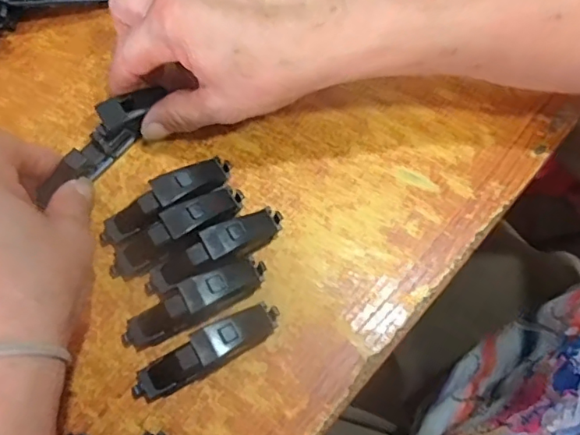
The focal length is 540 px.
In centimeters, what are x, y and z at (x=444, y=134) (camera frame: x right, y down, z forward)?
(9.6, -5.2, 34.1)

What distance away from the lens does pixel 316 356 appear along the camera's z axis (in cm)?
29.3

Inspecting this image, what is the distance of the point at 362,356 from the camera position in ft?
0.961

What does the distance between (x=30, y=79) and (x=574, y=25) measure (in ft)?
1.025

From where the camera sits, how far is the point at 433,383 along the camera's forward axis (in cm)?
50.4

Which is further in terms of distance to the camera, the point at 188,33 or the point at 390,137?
the point at 390,137

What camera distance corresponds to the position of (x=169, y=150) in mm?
329

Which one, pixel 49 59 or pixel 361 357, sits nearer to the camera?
pixel 361 357

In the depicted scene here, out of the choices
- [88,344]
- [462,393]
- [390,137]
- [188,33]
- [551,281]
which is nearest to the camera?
[188,33]

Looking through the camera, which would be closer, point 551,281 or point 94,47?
point 94,47

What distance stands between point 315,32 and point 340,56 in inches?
0.65

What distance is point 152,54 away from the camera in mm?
275

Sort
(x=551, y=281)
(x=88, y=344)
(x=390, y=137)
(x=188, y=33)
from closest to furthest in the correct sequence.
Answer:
(x=188, y=33) < (x=88, y=344) < (x=390, y=137) < (x=551, y=281)

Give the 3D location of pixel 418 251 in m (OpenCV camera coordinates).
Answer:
(0.073, 0.019, 0.314)

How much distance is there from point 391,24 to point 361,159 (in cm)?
9.2

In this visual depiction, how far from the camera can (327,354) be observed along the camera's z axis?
0.963ft

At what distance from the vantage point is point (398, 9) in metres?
0.259

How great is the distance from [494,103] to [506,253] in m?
0.171

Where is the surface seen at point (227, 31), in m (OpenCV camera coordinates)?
(-0.030, -0.089, 0.258)

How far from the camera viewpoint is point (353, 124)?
341 millimetres

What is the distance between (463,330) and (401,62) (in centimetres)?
28.7

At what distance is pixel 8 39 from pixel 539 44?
322 millimetres

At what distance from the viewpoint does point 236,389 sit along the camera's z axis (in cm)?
28.5
